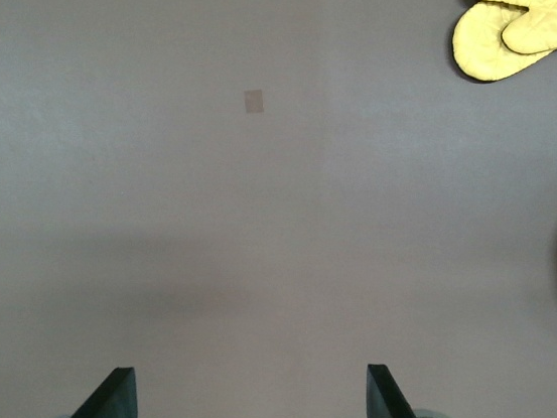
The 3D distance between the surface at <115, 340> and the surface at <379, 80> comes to 52.2 centimeters.
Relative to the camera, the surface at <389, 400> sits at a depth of 11.8 centimeters.
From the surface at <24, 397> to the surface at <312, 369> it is 43.6 centimeters.
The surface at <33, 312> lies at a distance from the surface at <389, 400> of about 59.6 centimeters.
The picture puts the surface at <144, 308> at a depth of 55.5 centimeters.
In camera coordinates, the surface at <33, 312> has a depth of 55.8 centimeters.
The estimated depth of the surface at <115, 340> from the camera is 56.1 centimeters.
